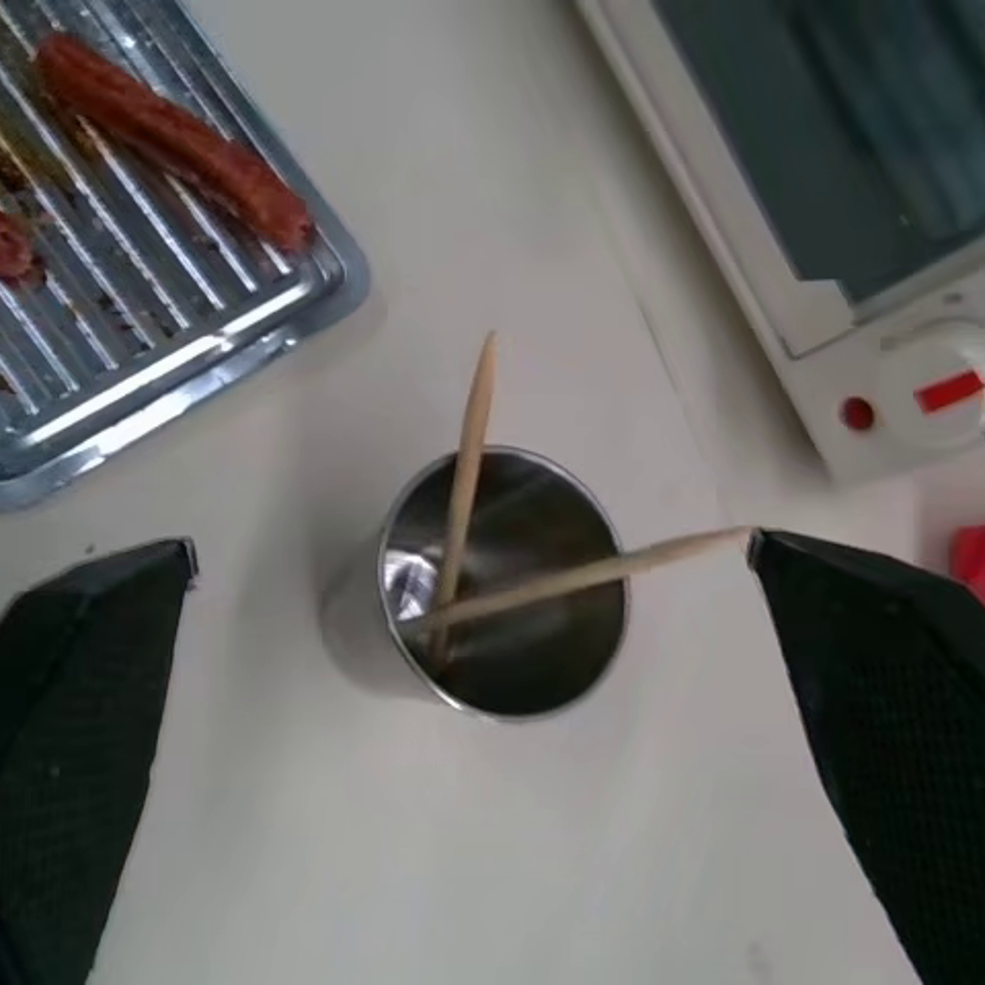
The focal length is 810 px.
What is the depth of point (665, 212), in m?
0.362
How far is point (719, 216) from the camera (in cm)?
32.4
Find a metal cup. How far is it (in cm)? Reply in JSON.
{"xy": [550, 528], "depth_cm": 22.3}
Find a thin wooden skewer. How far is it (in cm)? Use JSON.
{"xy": [483, 384], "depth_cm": 20.8}
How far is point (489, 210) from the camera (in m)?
0.330
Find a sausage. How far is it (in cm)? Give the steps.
Position in the image: (81, 81)
Edges: (160, 165), (193, 115)
Apparent size = √((193 - 160)² + (165 - 115)²) = 60 px
True size ≈ 2.0 cm
Depth = focal length · true size / apparent size = 810 · 2.0 / 60 = 27.0 cm
